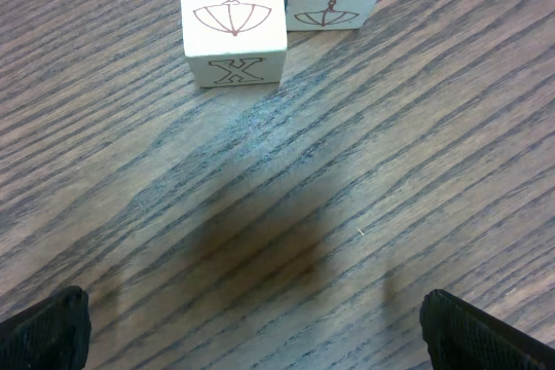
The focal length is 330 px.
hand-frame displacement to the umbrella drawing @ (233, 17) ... Left 9 mm, up 75 mm and forward 33 mm.
